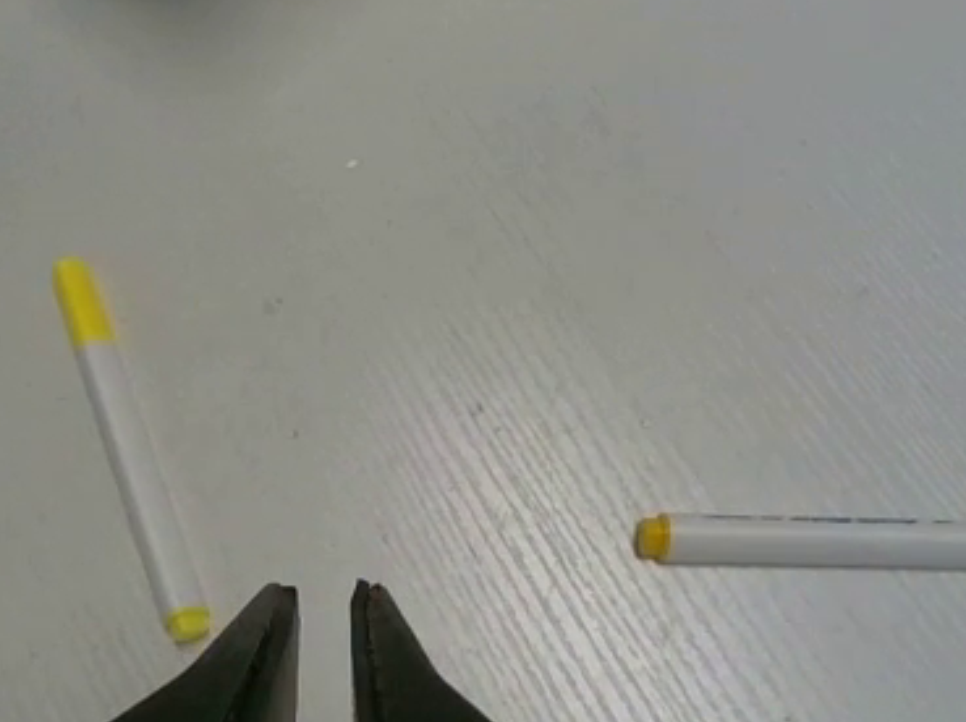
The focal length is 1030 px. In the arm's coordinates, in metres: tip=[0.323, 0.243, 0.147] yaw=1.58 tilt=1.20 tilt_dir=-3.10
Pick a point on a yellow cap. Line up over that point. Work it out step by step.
Yellow cap: pixel (71, 278)
Where the gripper would land: (380, 709)
Offset right in the picture ≈ -0.095 m
Offset up in the picture ≈ 0.129 m
Picture right, in the arm's axes = (cos(yaw), sin(yaw)) = (cos(1.58), sin(1.58)) = (-0.009, 1.000)
Picture up, in the arm's axes = (-sin(yaw), cos(yaw)) = (-1.000, -0.009)
Move = offset right · picture right + offset up · picture up = -0.095 · (-0.009, 1.000) + 0.129 · (-1.000, -0.009) = (-0.128, -0.096) m
Target = tip + move = (0.323, 0.243) + (-0.128, -0.096) = (0.195, 0.147) m
Distance to move = √((-0.128)² + (-0.096)²) = 0.160 m
Lined up before the move (within 0.02 m)? 0.160 ≥ 0.02, so no
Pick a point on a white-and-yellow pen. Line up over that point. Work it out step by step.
White-and-yellow pen: pixel (171, 571)
Where the gripper would land: (380, 709)
Offset right in the picture ≈ -0.059 m
Offset up in the picture ≈ 0.038 m
Picture right, in the arm's axes = (cos(yaw), sin(yaw)) = (cos(1.58), sin(1.58)) = (-0.009, 1.000)
Picture up, in the arm's axes = (-sin(yaw), cos(yaw)) = (-1.000, -0.009)
Move = offset right · picture right + offset up · picture up = -0.059 · (-0.009, 1.000) + 0.038 · (-1.000, -0.009) = (-0.037, -0.059) m
Target = tip + move = (0.323, 0.243) + (-0.037, -0.059) = (0.286, 0.184) m
Distance to move = √((-0.037)² + (-0.059)²) = 0.070 m
Lined up before the move (within 0.02 m)? 0.070 ≥ 0.02, so no
